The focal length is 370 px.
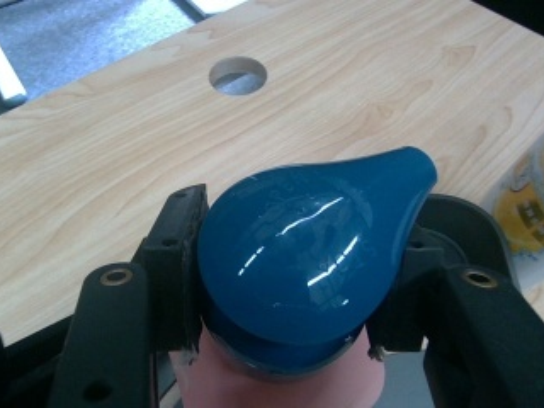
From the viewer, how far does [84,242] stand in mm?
227

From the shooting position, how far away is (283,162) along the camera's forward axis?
26.8 centimetres

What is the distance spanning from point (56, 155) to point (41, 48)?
1.311 metres

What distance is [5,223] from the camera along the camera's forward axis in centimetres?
23.1

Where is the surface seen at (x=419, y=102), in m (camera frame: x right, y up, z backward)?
(0.117, 0.081, -0.306)

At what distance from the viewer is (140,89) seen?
302mm

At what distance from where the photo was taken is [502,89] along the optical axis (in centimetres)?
31.8

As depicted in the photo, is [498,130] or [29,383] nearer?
[29,383]

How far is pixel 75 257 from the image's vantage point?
0.727 feet

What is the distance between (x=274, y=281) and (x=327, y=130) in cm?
22.7

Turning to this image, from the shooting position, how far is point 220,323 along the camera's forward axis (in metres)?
0.082

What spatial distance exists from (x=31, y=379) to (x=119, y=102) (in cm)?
27.2

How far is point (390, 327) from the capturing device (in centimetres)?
8.5

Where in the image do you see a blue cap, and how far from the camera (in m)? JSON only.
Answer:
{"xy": [306, 255], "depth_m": 0.076}

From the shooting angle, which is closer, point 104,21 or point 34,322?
point 34,322

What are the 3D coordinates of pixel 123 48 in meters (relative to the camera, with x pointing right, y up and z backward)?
(-0.531, 0.555, -1.273)

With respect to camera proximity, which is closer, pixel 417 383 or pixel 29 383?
pixel 29 383

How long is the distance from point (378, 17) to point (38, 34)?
1424mm
